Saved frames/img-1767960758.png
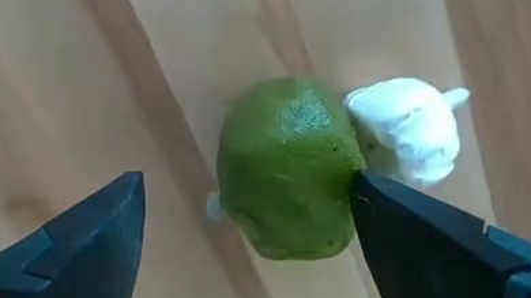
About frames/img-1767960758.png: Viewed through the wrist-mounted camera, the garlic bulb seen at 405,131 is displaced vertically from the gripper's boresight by 9 mm up.
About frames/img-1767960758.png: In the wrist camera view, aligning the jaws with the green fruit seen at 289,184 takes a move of 7 mm right and 1 mm up.
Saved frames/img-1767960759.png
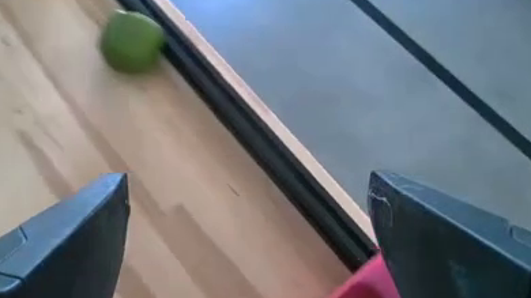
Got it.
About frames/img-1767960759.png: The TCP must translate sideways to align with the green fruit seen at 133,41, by 77 mm left.
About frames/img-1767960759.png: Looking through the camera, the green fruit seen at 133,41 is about 354 mm away.
